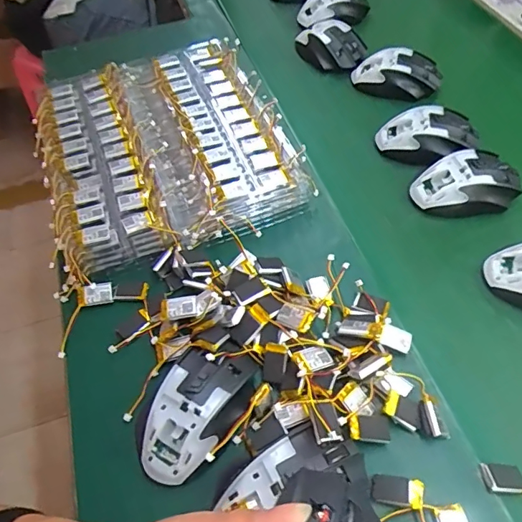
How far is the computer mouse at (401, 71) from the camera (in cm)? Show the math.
Endpoints: (350, 73), (440, 84)
Real span ~ 12.2 cm
Span in the image = sqrt((440 - 350)**2 + (84 - 73)**2) = 91 px
Focal length ~ 470 px
Distance from the camera = focal length * real span / span in the image = 470 * 12.2 / 91 = 63.0 cm
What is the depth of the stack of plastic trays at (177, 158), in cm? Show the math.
Endpoints: (53, 212), (304, 151)
Real span ~ 30.6 cm
Span in the image = sqrt((304 - 53)**2 + (212 - 151)**2) = 258 px
Distance from the camera = focal length * real span / span in the image = 470 * 30.6 / 258 = 55.7 cm
